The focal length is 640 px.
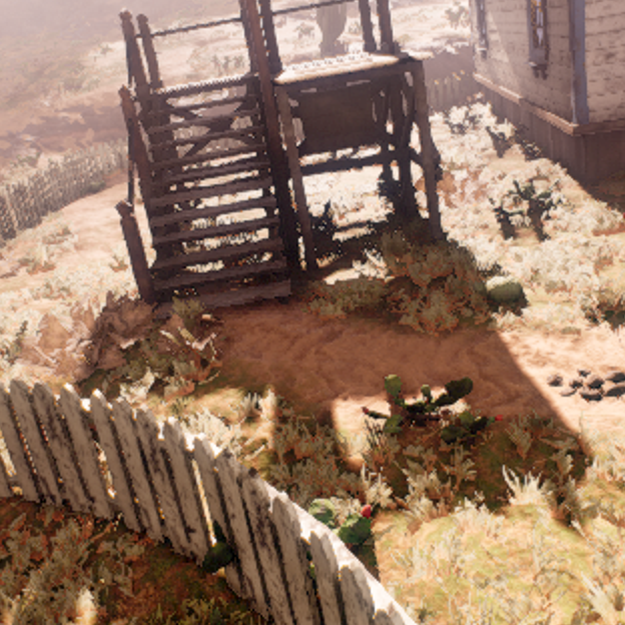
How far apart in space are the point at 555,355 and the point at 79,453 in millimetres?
3804

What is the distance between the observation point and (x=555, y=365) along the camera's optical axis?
17.6 ft

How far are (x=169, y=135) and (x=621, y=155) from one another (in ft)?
23.3

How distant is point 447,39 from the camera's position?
75.1ft

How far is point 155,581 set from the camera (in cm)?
400

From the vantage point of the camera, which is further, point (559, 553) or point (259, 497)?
point (559, 553)

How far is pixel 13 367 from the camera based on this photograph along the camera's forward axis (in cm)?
678

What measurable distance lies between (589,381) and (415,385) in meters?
1.33

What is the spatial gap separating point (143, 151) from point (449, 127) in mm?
9774

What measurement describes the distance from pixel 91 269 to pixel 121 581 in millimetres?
6506

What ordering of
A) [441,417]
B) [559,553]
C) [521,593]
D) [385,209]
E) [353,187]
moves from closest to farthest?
[521,593], [559,553], [441,417], [385,209], [353,187]

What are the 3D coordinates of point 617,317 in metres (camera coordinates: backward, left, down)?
(-5.89, -2.76, 0.01)

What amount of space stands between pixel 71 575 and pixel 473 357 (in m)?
3.50

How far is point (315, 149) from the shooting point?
892 centimetres

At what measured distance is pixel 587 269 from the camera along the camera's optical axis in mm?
6686

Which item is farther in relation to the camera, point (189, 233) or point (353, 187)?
point (353, 187)

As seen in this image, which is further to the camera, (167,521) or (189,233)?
(189,233)

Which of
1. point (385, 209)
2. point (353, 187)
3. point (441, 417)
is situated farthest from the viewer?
point (353, 187)

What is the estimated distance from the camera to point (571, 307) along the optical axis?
620 centimetres

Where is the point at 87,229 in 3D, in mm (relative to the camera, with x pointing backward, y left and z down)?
(-12396, 4426, -1678)

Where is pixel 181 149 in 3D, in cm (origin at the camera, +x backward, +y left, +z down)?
(-1838, 388, -487)

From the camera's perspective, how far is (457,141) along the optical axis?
45.8 feet

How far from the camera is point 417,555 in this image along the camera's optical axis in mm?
3774
